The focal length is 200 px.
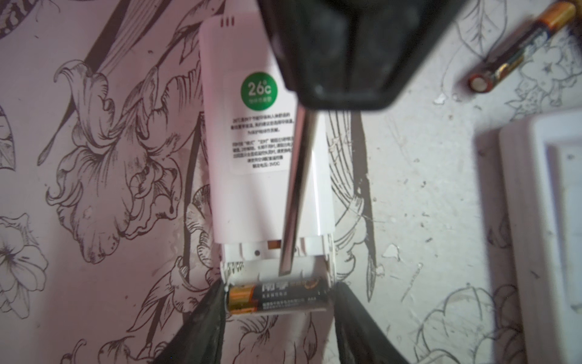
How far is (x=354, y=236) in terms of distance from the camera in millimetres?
99

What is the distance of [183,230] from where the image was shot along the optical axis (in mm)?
109

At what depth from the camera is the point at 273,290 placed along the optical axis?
0.292ft

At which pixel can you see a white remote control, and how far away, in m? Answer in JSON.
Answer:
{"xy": [264, 176], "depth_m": 0.087}

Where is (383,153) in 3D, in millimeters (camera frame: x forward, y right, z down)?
(99, 50, -11)

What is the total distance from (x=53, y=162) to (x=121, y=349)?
4.19 inches

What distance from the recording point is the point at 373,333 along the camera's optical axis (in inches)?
2.52

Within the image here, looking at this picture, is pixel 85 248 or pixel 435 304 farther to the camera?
pixel 85 248

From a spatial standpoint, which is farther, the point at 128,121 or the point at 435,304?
the point at 128,121

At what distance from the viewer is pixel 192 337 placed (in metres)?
0.06

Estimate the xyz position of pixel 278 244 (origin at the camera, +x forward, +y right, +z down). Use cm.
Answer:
(8.7, 0.0, 2.7)

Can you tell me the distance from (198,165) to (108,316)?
0.299 feet

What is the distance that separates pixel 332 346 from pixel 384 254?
48mm

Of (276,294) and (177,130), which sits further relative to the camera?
(177,130)

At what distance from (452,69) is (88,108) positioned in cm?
19.5

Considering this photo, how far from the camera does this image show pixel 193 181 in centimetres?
10.9

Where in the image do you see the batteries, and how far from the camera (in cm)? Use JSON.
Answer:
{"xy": [276, 297], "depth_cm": 8.8}

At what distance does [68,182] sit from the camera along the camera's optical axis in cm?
11.8

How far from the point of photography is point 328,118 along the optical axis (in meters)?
0.10
